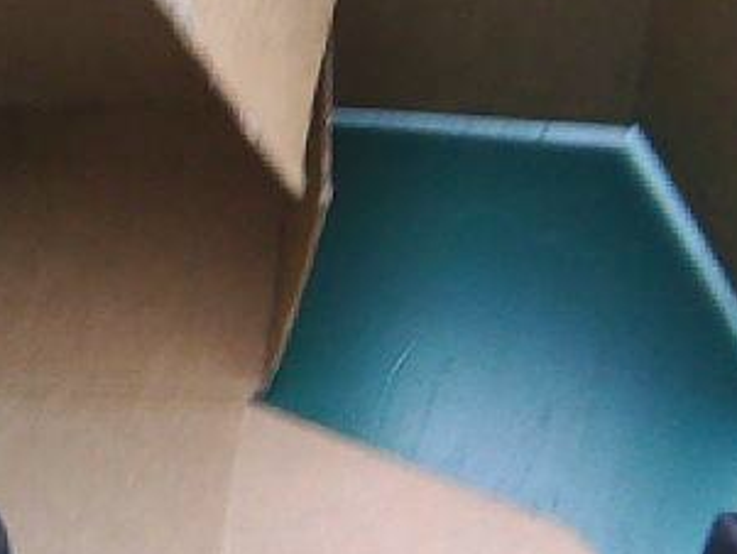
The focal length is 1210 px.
(1) At what distance from the camera does the point at (228, 182) appear?
[A] 35 cm [B] 25 cm
Solution: [A] 35 cm
(2) Measure how far the point at (441, 354) and the point at (228, 182) are from each other.
[A] 8 cm [B] 11 cm
Solution: [A] 8 cm
(3) From the camera, how far is the point at (520, 11)?
[A] 32 cm [B] 17 cm
Solution: [A] 32 cm
(4) How far is it from the point at (520, 11) over to the point at (238, 501)?
[A] 15 cm [B] 26 cm
Solution: [A] 15 cm
(5) How far off is the point at (441, 354) from whoever took this picture?
[A] 20 cm [B] 34 cm
Solution: [B] 34 cm
(6) Can you tell how far the point at (265, 246) is from the camera?
[A] 54 cm [B] 22 cm [C] 34 cm [D] 14 cm
Solution: [C] 34 cm
(7) What's the spatial distance between the point at (434, 60) and the point at (669, 243)?
[A] 9 cm [B] 4 cm [C] 2 cm [D] 16 cm
Solution: [A] 9 cm
